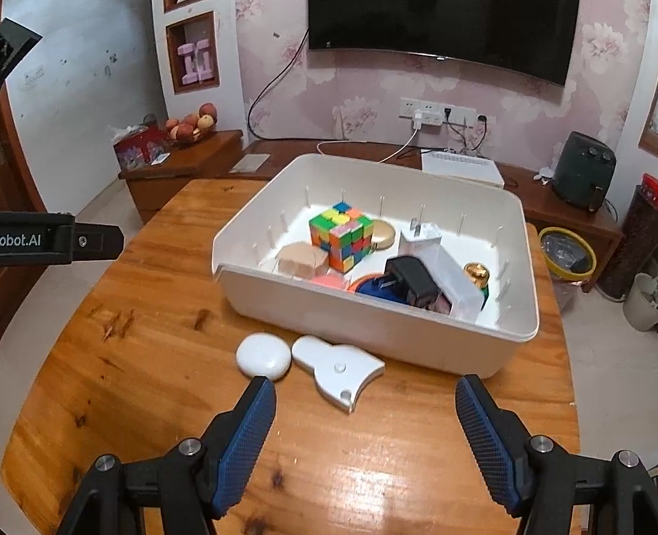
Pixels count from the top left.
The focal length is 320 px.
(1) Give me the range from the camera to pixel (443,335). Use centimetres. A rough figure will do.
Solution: 24 centimetres
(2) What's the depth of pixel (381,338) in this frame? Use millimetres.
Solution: 275 millimetres
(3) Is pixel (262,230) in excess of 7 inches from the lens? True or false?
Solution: true
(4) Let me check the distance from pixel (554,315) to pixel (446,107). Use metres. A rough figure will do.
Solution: 1.18 metres
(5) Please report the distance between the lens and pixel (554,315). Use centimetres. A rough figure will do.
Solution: 32 centimetres
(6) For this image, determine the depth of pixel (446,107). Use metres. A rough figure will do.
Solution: 1.20 metres
